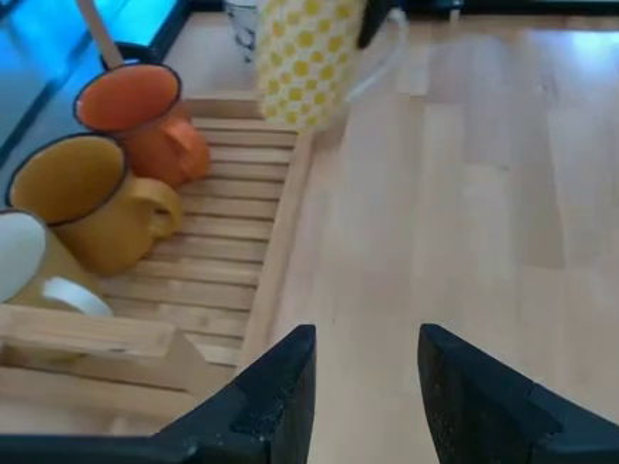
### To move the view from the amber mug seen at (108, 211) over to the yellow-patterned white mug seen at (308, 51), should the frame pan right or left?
right

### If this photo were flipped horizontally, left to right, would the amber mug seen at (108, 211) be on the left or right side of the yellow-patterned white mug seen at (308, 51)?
right

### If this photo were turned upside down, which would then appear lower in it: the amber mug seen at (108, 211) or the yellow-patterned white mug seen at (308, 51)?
the yellow-patterned white mug

